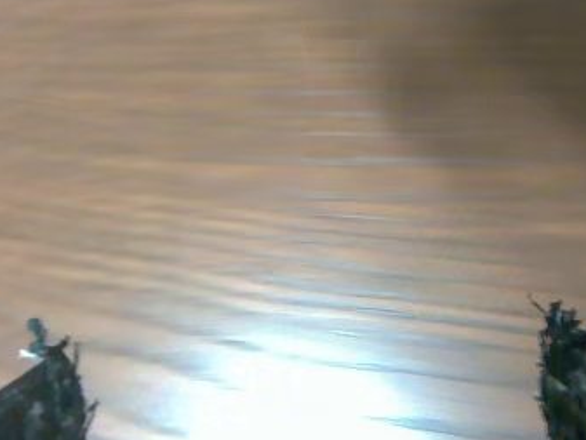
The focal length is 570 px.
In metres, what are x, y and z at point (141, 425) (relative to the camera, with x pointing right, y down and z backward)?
(-0.057, 0.077, -0.218)

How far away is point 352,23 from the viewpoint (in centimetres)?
18.3

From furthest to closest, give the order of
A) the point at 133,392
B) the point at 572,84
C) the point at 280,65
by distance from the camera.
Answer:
the point at 133,392 → the point at 280,65 → the point at 572,84

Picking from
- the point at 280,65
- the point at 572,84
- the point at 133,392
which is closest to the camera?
the point at 572,84

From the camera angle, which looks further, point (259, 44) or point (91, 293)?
point (91, 293)

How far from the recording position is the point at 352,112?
7.29 inches

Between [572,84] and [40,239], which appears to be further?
[40,239]

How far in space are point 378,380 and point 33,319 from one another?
13.8 centimetres

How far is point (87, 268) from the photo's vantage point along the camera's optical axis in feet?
0.720

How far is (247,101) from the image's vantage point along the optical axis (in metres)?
0.195

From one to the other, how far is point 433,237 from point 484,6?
7.4cm

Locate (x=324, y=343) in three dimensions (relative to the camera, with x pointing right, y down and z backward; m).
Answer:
(0.011, 0.042, -0.195)

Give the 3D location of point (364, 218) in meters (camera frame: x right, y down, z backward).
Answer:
(0.024, -0.001, -0.187)

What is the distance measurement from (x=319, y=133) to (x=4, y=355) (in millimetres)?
159

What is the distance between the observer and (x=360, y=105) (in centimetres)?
18.4

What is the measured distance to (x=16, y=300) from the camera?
230mm

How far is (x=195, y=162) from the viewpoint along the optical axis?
0.665 ft

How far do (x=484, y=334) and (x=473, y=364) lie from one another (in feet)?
0.033

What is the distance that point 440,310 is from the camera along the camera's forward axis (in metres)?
0.182

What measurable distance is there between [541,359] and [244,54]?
138 mm

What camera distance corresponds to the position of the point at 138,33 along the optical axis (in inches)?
8.10

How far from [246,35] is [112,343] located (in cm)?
12.6

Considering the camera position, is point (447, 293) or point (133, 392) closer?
point (447, 293)
